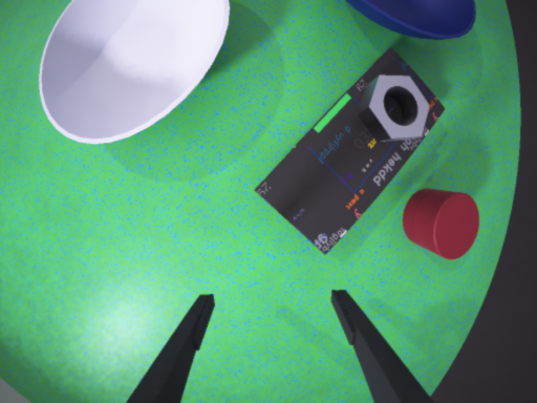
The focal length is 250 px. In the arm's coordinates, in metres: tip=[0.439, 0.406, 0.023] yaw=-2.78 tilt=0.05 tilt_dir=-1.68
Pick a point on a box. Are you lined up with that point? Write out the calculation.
Box: at (343, 162)
Spot straight below the gripper: (270, 266)
Offset right in the image ≈ 0.047 m
Offset up in the image ≈ 0.073 m
Image right, in the arm's axes = (cos(yaw), sin(yaw)) = (cos(-2.78), sin(-2.78)) = (-0.935, -0.354)
Image up, in the arm's axes = (-sin(yaw), cos(yaw)) = (0.354, -0.935)
Move = offset right × image right + offset up × image up = 0.047 × (-0.935, -0.354) + 0.073 × (0.354, -0.935) = (-0.018, -0.085) m
New position = tip + move = (0.439, 0.406) + (-0.018, -0.085) = (0.421, 0.321) m
Distance to move = √((-0.018)² + (-0.085)²) = 0.087 m
Lined up (within 0.02 m)? 0.087 ≥ 0.02, so no
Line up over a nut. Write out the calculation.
Nut: at (406, 103)
Spot straight below the gripper: (270, 266)
Offset right in the image ≈ 0.091 m
Offset up in the image ≈ 0.112 m
Image right, in the arm's axes = (cos(yaw), sin(yaw)) = (cos(-2.78), sin(-2.78)) = (-0.935, -0.354)
Image up, in the arm's axes = (-sin(yaw), cos(yaw)) = (0.354, -0.935)
Move = offset right × image right + offset up × image up = 0.091 × (-0.935, -0.354) + 0.112 × (0.354, -0.935) = (-0.045, -0.137) m
New position = tip + move = (0.439, 0.406) + (-0.045, -0.137) = (0.394, 0.269) m
Distance to move = √((-0.045)² + (-0.137)²) = 0.144 m
Lined up before the move (within 0.02 m)? 0.144 ≥ 0.02, so no
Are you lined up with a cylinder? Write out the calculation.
Cylinder: at (442, 221)
Spot straight below the gripper: (270, 266)
Offset right in the image ≈ 0.112 m
Offset up in the image ≈ 0.035 m
Image right, in the arm's axes = (cos(yaw), sin(yaw)) = (cos(-2.78), sin(-2.78)) = (-0.935, -0.354)
Image up, in the arm's axes = (-sin(yaw), cos(yaw)) = (0.354, -0.935)
Move = offset right × image right + offset up × image up = 0.112 × (-0.935, -0.354) + 0.035 × (0.354, -0.935) = (-0.092, -0.072) m
New position = tip + move = (0.439, 0.406) + (-0.092, -0.072) = (0.347, 0.334) m
Distance to move = √((-0.092)² + (-0.072)²) = 0.117 m
Lined up (within 0.02 m)? 0.117 ≥ 0.02, so no
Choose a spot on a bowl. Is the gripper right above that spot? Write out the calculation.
Bowl: at (126, 63)
Spot straight below the gripper: (270, 266)
Offset right in the image ≈ -0.107 m
Offset up in the image ≈ 0.163 m
Image right, in the arm's axes = (cos(yaw), sin(yaw)) = (cos(-2.78), sin(-2.78)) = (-0.935, -0.354)
Image up, in the arm's axes = (-sin(yaw), cos(yaw)) = (0.354, -0.935)
Move = offset right × image right + offset up × image up = -0.107 × (-0.935, -0.354) + 0.163 × (0.354, -0.935) = (0.158, -0.115) m
New position = tip + move = (0.439, 0.406) + (0.158, -0.115) = (0.597, 0.291) m
Distance to move = √(0.158² + (-0.115)²) = 0.195 m
Lined up (within 0.02 m)? 0.195 ≥ 0.02, so no
